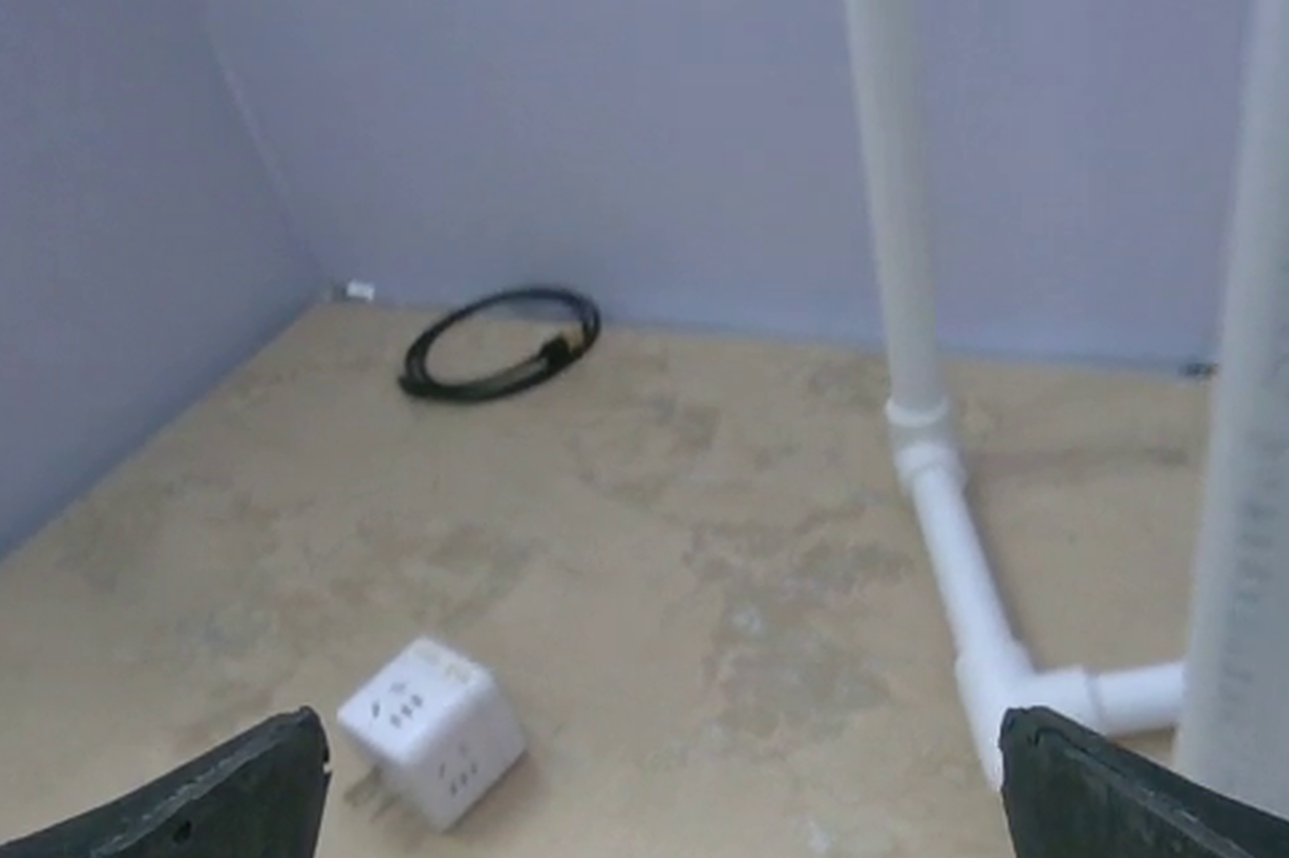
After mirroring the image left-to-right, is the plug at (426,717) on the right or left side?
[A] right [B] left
A
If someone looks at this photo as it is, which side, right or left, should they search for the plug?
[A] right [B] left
B
